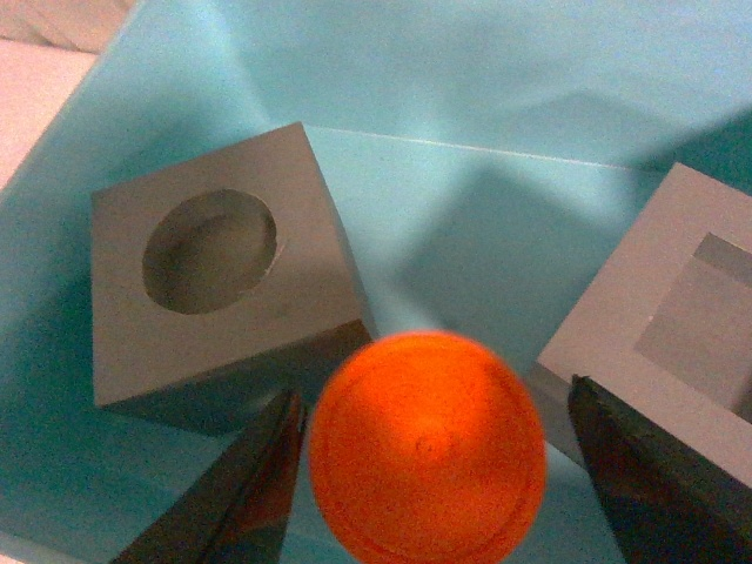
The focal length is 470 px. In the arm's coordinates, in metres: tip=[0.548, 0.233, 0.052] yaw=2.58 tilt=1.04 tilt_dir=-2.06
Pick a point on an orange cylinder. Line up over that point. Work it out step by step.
Orange cylinder: at (425, 448)
Going straight down, the gripper lands at: (413, 392)
Gap right in the image ~ 0.002 m
Gap up in the image ~ -0.013 m
Image right, in the arm's axes = (cos(yaw), sin(yaw)) = (cos(2.58), sin(2.58)) = (-0.846, 0.533)
Image up, in the arm's axes = (-sin(yaw), cos(yaw)) = (-0.533, -0.846)
Move = gap right * image right + gap up * image up = 0.002 * (-0.846, 0.533) + (-0.013) * (-0.533, -0.846) = (0.005, 0.012) m
New position = tip + move = (0.548, 0.233) + (0.005, 0.012) = (0.553, 0.245) m
Distance to move = sqrt(0.005**2 + 0.012**2) = 0.013 m
Lined up already (within 0.02 m)? 0.013 < 0.02, so yes
